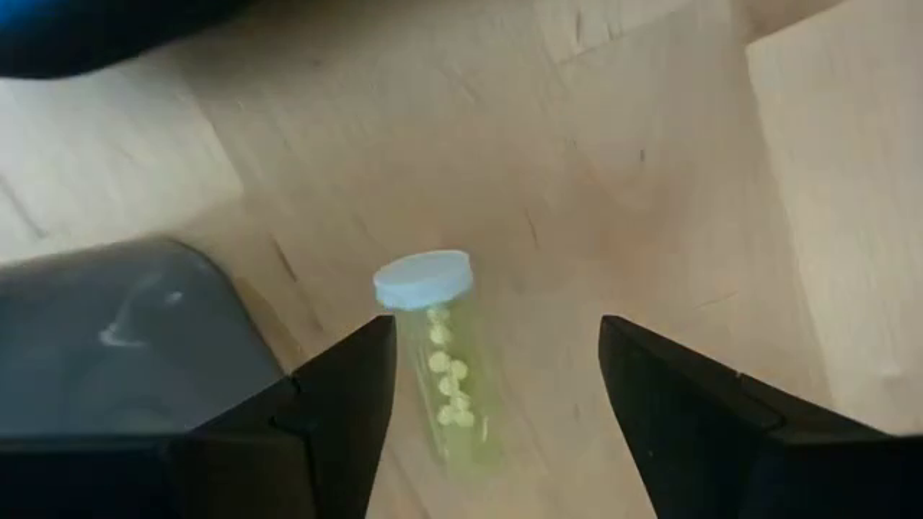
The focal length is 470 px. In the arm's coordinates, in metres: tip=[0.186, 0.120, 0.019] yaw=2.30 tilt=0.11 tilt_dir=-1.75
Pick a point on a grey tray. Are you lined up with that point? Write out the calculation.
Grey tray: pixel (117, 346)
Where the gripper would land: (501, 286)
Offset right in the image ≈ -0.119 m
Offset up in the image ≈ -0.021 m
Image right, in the arm's axes = (cos(yaw), sin(yaw)) = (cos(2.30), sin(2.30)) = (-0.666, 0.746)
Image up, in the arm's axes = (-sin(yaw), cos(yaw)) = (-0.746, -0.666)
Move = offset right × image right + offset up × image up = -0.119 × (-0.666, 0.746) + (-0.021) × (-0.746, -0.666) = (0.095, -0.075) m
Goal = tip + move = (0.186, 0.120) + (0.095, -0.075) = (0.281, 0.045) m
Length of the move = √(0.095² + (-0.075)²) = 0.121 m
Lined up (within 0.02 m)? 0.121 ≥ 0.02, so no
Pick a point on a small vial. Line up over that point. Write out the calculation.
Small vial: pixel (439, 353)
Where the gripper would land: (501, 286)
Offset right in the image ≈ -0.019 m
Offset up in the image ≈ -0.022 m
Image right, in the arm's axes = (cos(yaw), sin(yaw)) = (cos(2.30), sin(2.30)) = (-0.666, 0.746)
Image up, in the arm's axes = (-sin(yaw), cos(yaw)) = (-0.746, -0.666)
Move = offset right × image right + offset up × image up = -0.019 × (-0.666, 0.746) + (-0.022) × (-0.746, -0.666) = (0.029, 0.000) m
Goal = tip + move = (0.186, 0.120) + (0.029, 0.000) = (0.215, 0.120) m
Length of the move = √(0.029² + 0.000²) = 0.029 m
Lined up to begin with (within 0.02 m)? 0.029 ≥ 0.02, so no
